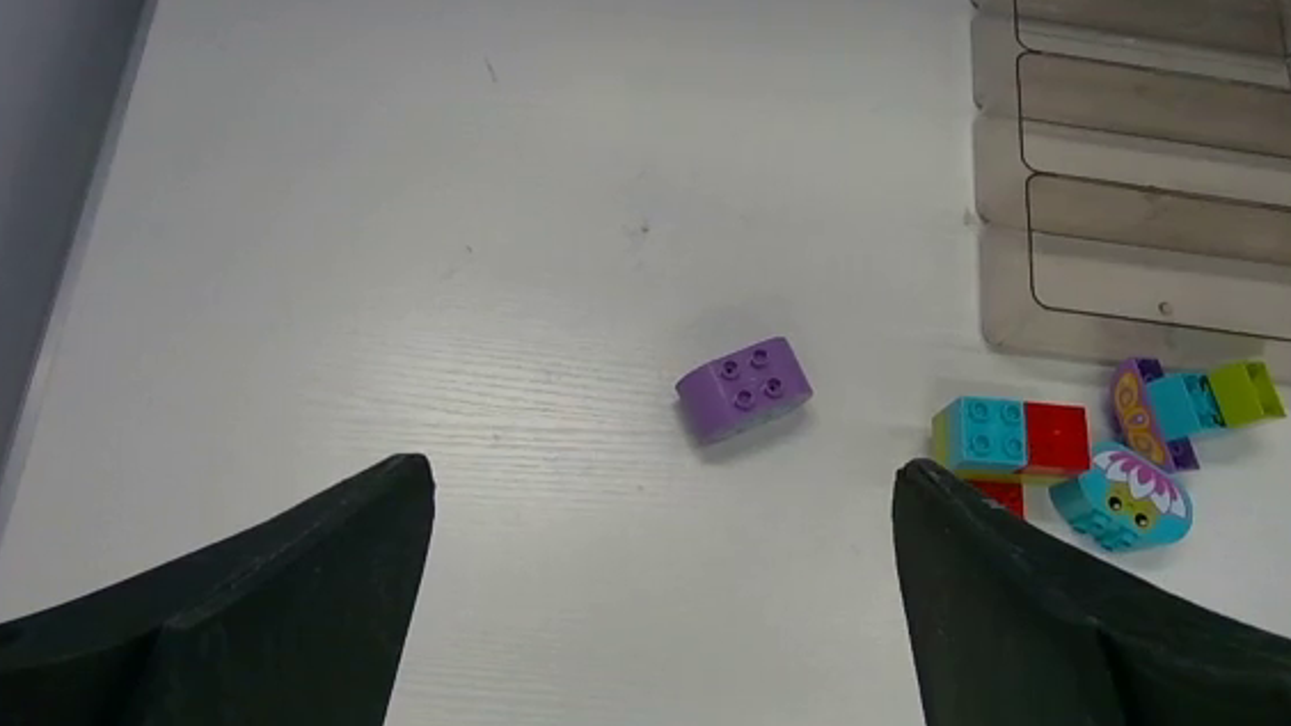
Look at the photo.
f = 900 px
1. Jaw opening for the purple brick at pixel (747, 388)?
(1) 3.5 centimeters
(2) 1.8 centimeters
1
2. How long is the purple brick at pixel (747, 388)?
(1) 12.2 centimeters
(2) 2.9 centimeters
(3) 1.4 centimeters
(4) 5.9 centimeters
4
3. How far away does the purple brick at pixel (747, 388) sit from the point where this was shot?
(1) 86.8 centimeters
(2) 42.7 centimeters
(3) 10.3 centimeters
(4) 21.0 centimeters
2
